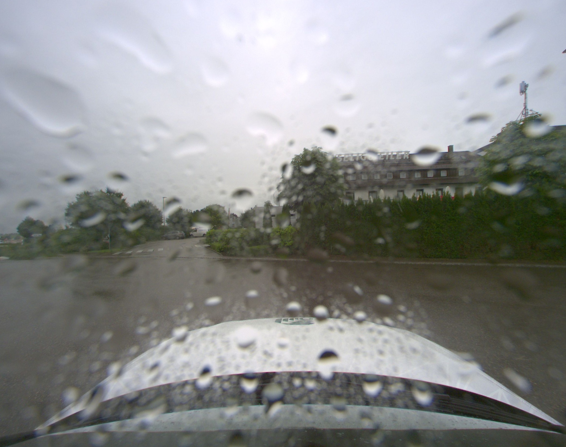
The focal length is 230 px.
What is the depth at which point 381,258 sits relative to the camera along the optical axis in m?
11.1

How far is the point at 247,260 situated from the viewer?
14371mm

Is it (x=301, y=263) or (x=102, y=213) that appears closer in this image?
(x=301, y=263)

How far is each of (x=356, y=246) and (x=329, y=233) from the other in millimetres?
1539

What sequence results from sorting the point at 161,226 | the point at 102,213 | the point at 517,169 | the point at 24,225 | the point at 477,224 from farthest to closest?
the point at 24,225
the point at 161,226
the point at 102,213
the point at 517,169
the point at 477,224

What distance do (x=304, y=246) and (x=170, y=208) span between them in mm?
45552

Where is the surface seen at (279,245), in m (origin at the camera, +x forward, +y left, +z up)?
(13.56, 0.19, -1.25)

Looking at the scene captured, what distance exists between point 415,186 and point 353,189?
27.5 feet

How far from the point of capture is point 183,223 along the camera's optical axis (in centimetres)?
5034

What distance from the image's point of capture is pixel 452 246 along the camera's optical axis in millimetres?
10033

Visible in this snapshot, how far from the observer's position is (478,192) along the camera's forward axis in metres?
9.74

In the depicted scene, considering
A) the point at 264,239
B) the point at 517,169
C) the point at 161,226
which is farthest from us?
the point at 161,226

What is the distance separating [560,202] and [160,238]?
158 feet

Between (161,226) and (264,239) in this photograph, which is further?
(161,226)

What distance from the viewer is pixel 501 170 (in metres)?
10.8

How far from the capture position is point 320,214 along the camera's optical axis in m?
12.8

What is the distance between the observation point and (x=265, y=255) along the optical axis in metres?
14.2

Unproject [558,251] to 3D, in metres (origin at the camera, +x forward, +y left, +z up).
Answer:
(8.57, -10.58, -1.07)

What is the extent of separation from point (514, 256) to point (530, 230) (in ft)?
3.78

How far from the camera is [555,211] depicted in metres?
8.60

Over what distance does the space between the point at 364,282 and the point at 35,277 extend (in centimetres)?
1395

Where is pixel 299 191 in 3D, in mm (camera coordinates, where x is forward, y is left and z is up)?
(16705, -1232, 2276)

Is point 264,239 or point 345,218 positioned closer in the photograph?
point 345,218
